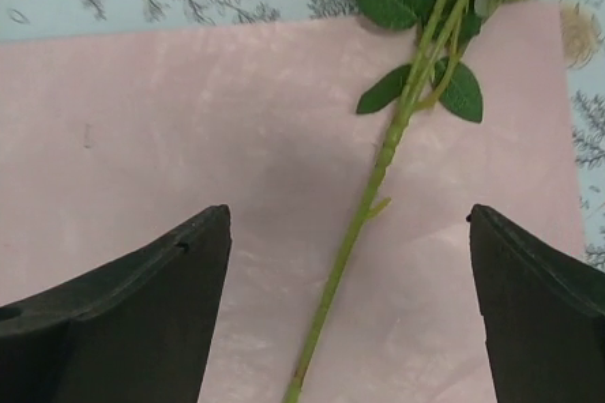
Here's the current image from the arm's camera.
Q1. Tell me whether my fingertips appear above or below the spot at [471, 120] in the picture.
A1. Below.

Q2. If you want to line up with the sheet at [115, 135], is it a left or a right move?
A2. Left.

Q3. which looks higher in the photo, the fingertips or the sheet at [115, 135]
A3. The sheet at [115, 135].

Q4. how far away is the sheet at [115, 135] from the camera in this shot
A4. 232 mm.

